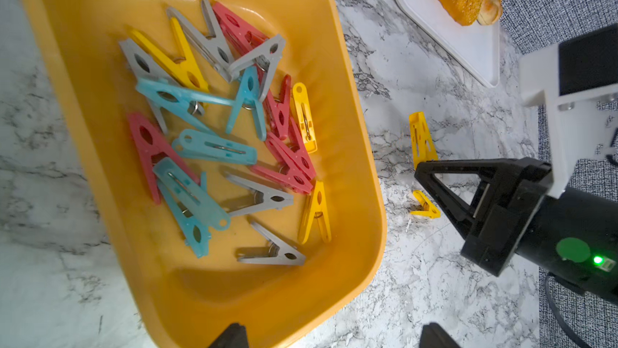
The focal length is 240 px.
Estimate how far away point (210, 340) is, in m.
0.138
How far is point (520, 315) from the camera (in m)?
0.495
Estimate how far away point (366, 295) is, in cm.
26.4
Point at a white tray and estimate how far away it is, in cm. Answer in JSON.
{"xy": [472, 44], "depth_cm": 43.3}
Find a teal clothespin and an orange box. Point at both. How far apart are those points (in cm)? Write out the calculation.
Teal clothespin: at (197, 145), depth ≈ 15.7 cm
Orange box: at (193, 296), depth ≈ 16.9 cm
Gap across the image ≈ 9.6 cm
Depth gap = 16.9 - 15.7 = 1.2 cm
Total distance = sqrt(gap across the image^2 + depth gap^2) = sqrt(9.6^2 + 1.2^2) = 9.7 cm
